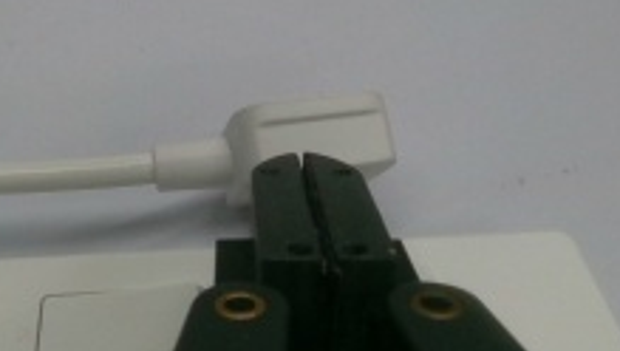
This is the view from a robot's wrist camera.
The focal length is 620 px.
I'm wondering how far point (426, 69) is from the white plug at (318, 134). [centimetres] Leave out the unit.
8.4
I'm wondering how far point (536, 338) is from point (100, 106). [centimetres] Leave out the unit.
12.5
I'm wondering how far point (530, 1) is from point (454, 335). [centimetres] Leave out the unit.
20.1
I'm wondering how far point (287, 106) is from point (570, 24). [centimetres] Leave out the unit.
14.5
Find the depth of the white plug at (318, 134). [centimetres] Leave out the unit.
13.0
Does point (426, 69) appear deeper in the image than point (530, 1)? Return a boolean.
false
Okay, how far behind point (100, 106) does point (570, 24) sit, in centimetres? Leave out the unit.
5.8
